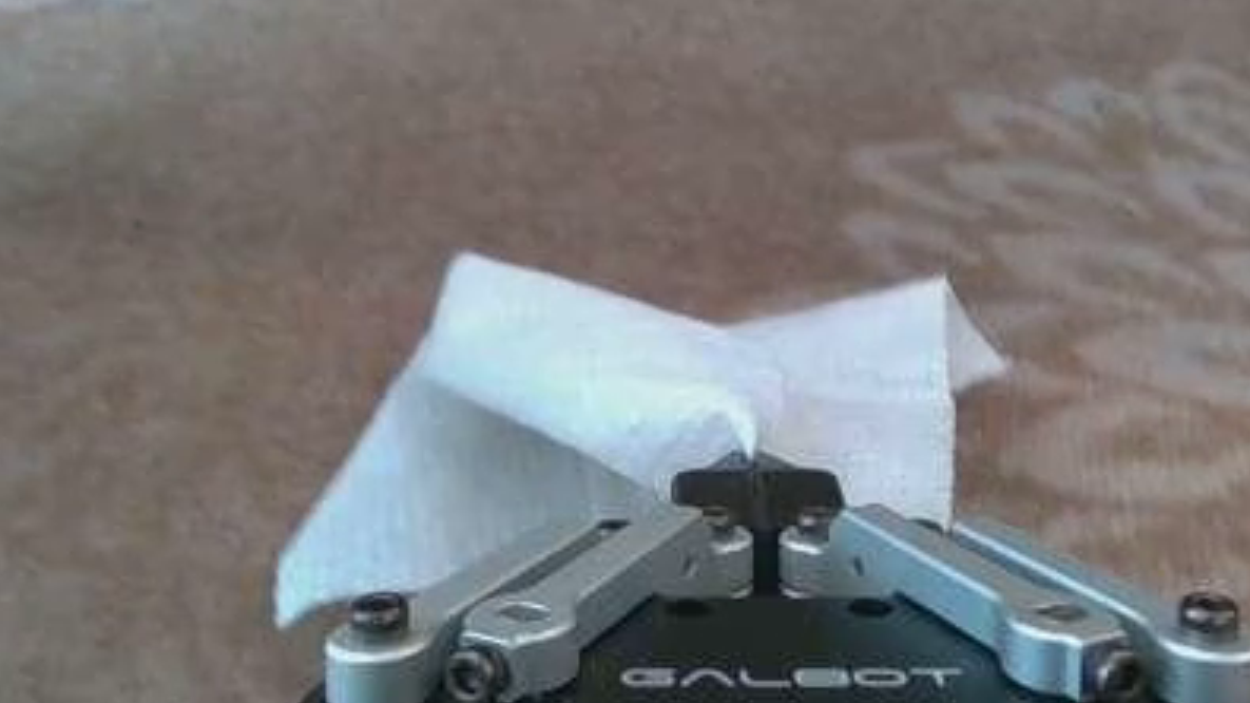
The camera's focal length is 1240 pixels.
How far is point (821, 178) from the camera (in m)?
0.41
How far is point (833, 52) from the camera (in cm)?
49.5
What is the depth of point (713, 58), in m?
0.49
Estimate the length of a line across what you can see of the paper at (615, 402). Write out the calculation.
Physical size ≈ 16.0 cm
Edges: (361, 442), (990, 344)
Apparent size = √((990 − 361)² + (442 − 344)²) = 637 px
